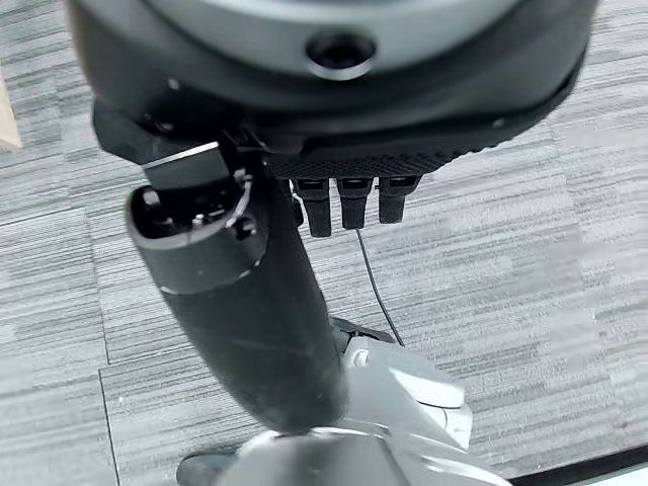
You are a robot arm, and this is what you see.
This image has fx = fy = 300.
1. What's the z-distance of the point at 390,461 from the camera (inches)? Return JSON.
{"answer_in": 4.6}
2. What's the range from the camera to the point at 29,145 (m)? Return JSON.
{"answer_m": 0.582}
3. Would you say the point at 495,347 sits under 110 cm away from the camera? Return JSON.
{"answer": true}
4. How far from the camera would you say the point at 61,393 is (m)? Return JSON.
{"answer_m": 0.558}
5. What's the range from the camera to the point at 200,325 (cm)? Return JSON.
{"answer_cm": 7.0}
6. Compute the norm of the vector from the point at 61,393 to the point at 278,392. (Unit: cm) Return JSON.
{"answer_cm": 69.8}
